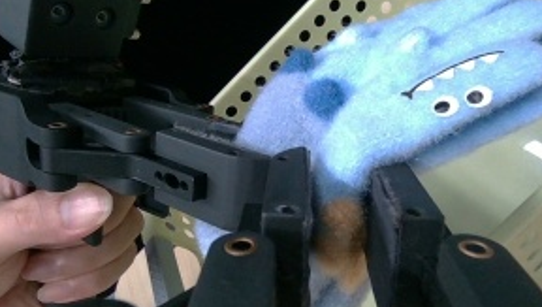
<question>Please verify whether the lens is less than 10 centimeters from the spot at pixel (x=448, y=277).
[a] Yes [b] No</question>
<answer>a</answer>
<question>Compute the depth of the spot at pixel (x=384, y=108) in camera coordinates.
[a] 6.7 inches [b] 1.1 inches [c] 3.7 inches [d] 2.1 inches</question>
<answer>c</answer>
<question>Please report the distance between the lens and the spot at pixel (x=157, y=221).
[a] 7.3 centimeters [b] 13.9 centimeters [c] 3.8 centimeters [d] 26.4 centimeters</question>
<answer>d</answer>
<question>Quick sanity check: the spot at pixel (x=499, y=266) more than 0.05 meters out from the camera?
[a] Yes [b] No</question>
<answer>a</answer>
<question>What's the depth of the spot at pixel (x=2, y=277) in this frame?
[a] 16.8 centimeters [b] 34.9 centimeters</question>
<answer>a</answer>
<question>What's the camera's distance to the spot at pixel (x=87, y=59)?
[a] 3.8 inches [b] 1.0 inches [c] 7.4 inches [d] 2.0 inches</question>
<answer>c</answer>
